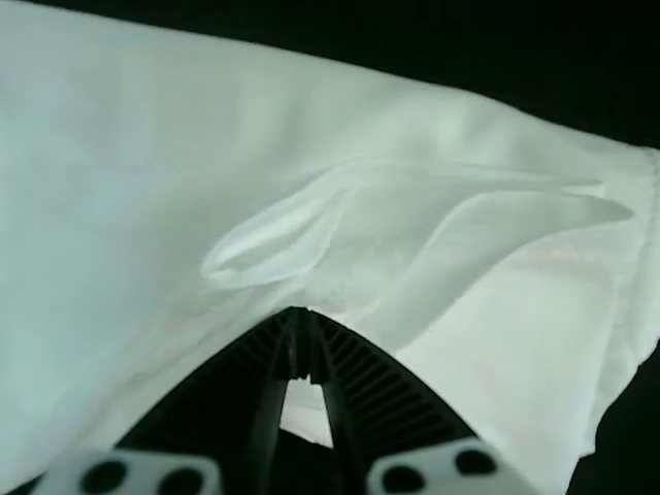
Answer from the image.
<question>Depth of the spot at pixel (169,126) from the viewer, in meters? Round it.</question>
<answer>Approximately 0.14 m</answer>
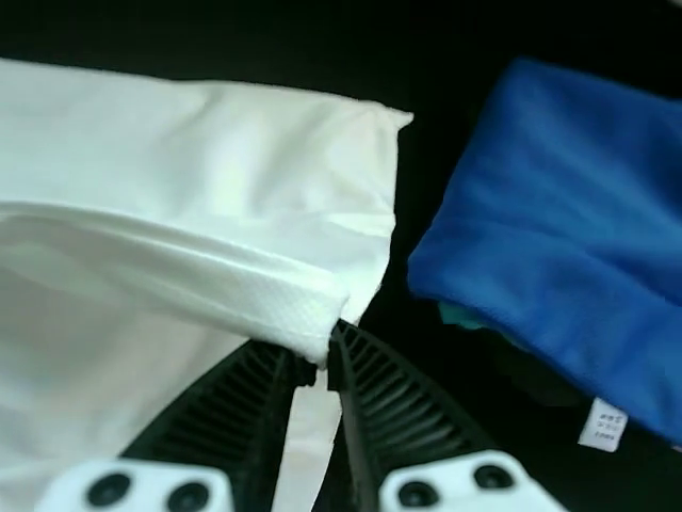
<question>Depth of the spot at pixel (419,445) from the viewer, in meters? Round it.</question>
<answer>Approximately 0.08 m</answer>
